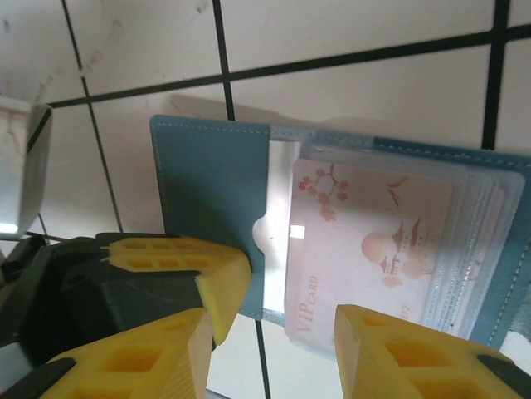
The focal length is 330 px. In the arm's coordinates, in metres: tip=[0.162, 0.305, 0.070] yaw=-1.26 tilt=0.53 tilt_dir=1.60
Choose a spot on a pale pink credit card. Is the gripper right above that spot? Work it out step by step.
Pale pink credit card: at (369, 250)
Where the gripper would land: (328, 255)
Gap right in the picture ≈ 0.015 m
Gap up in the picture ≈ 0.006 m
Picture right, in the arm's axes = (cos(yaw), sin(yaw)) = (cos(-1.26), sin(-1.26)) = (0.306, -0.952)
Picture up, in the arm's axes = (-sin(yaw), cos(yaw)) = (0.952, 0.306)
Move = gap right × picture right + gap up × picture up = 0.015 × (0.306, -0.952) + 0.006 × (0.952, 0.306) = (0.010, -0.012) m
Goal = tip + move = (0.162, 0.305) + (0.010, -0.012) = (0.172, 0.293) m
Distance to move = √(0.010² + (-0.012)²) = 0.016 m
Lined up (within 0.02 m)? 0.016 < 0.02, so yes
